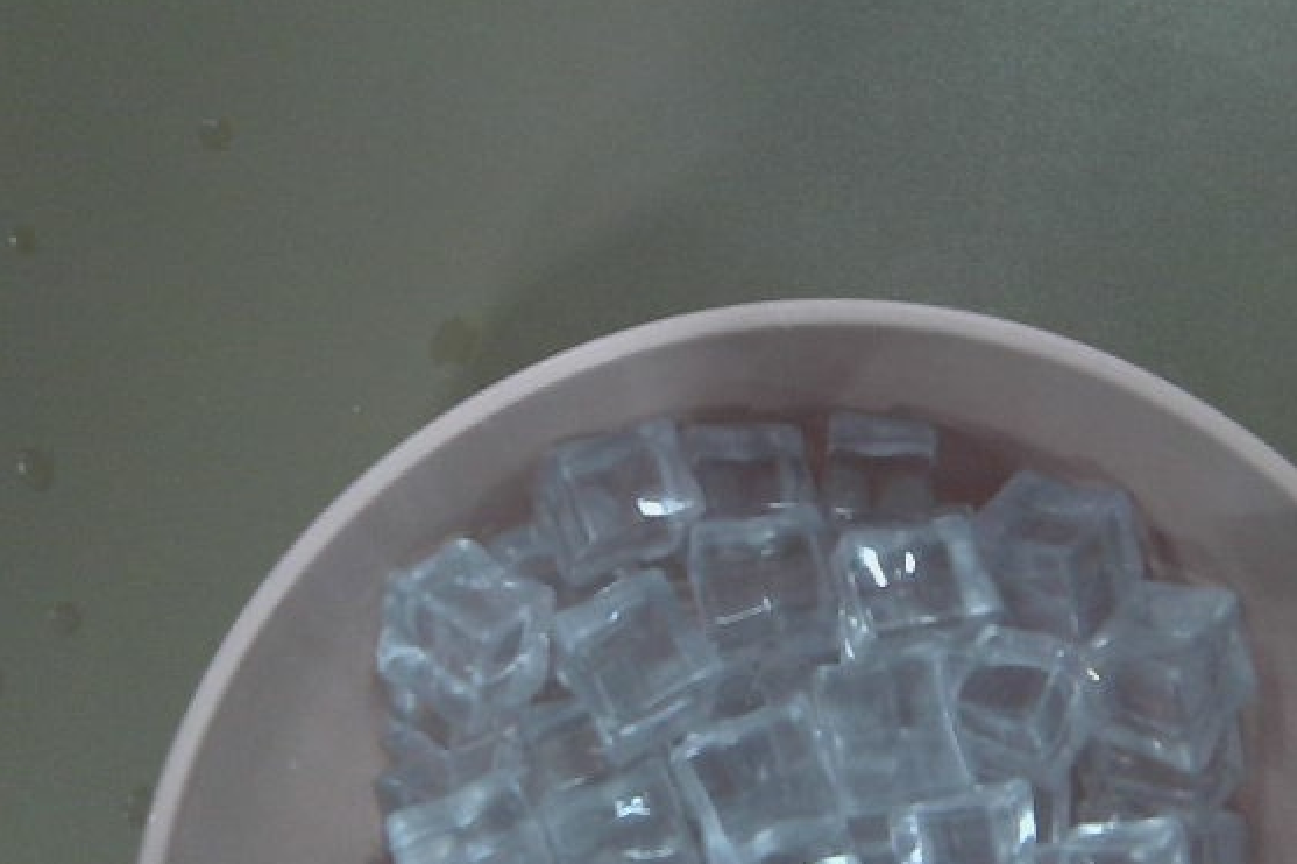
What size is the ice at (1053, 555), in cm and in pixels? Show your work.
Real size: about 2.8 cm
Edge pixels: (978, 539), (1140, 574)
Size in the image = sqrt((1140 - 978)^2 + (574 - 539)^2) = 166 px
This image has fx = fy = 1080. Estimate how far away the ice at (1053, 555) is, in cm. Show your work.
Depth = focal length * real size / size in the image = 1080 * 2.8 / 166 = 18.2 cm
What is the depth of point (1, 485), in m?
0.25
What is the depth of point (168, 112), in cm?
25.1
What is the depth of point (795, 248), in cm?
24.7
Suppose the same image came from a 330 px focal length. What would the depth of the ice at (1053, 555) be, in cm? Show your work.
Depth = focal length * real size / size in the image = 330 * 2.8 / 166 = 5.6 cm
